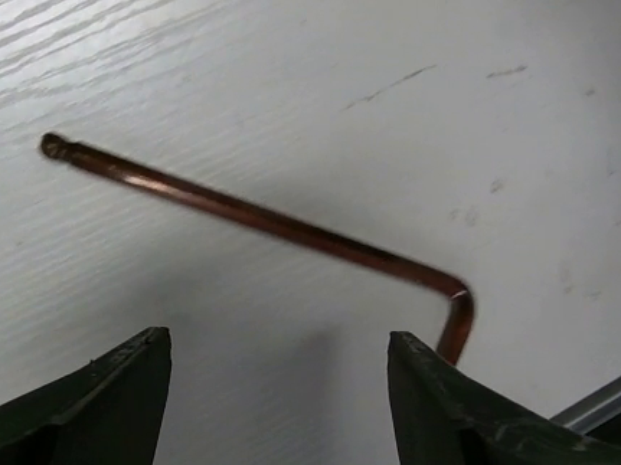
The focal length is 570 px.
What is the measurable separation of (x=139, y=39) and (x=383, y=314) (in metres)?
0.123

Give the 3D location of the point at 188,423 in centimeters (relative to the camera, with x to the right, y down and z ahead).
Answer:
(-4.3, 6.7, 19.2)

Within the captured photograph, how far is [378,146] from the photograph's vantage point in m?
0.197

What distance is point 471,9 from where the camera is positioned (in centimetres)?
19.9

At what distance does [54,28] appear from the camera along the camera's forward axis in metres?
0.162

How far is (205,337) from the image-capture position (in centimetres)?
18.9

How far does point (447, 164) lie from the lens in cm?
20.6

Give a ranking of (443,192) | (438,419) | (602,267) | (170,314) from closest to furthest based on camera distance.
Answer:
(438,419)
(170,314)
(443,192)
(602,267)

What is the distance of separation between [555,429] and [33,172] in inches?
6.00

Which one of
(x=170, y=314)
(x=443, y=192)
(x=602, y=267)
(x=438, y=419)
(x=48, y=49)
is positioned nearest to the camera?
(x=438, y=419)

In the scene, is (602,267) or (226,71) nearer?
(226,71)

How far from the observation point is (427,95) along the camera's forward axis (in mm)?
199

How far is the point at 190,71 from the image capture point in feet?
0.575

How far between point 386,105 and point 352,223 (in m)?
0.041

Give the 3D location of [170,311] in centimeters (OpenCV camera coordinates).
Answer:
(-4.6, 2.6, 18.4)

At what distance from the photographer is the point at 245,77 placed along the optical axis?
180mm

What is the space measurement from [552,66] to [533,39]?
1.3 cm

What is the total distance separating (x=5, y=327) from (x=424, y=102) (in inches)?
6.11

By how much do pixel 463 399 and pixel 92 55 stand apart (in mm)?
139

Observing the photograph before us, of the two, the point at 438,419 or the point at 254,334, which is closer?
the point at 438,419

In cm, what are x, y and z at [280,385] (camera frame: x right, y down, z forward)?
(-1.1, 5.5, 20.0)

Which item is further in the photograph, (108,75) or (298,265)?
(298,265)

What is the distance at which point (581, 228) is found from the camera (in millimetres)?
227
